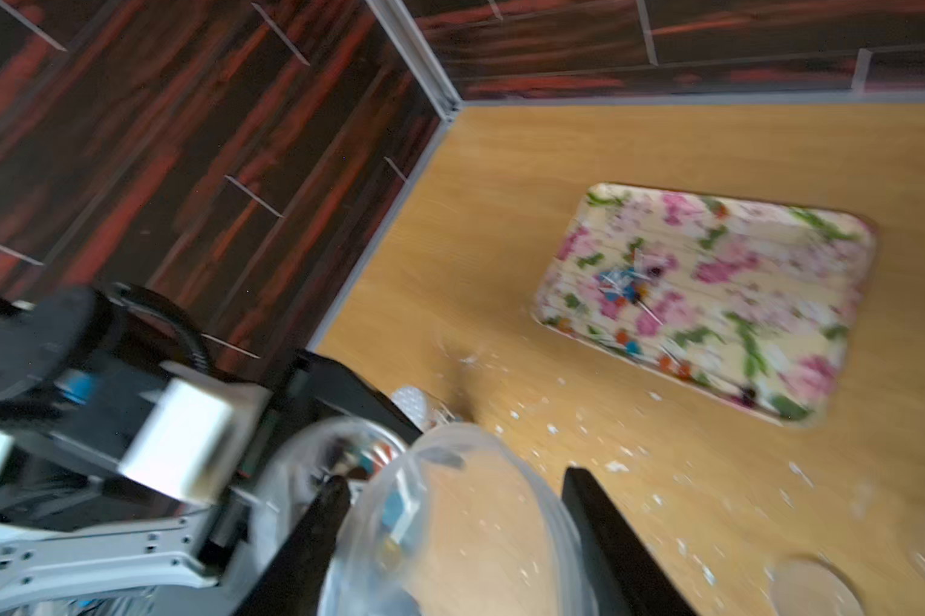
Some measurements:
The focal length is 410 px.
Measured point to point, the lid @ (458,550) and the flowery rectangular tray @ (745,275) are 46.5 cm apart.
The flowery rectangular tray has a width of 21.0 cm.
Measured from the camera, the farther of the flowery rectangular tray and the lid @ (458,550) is the flowery rectangular tray.
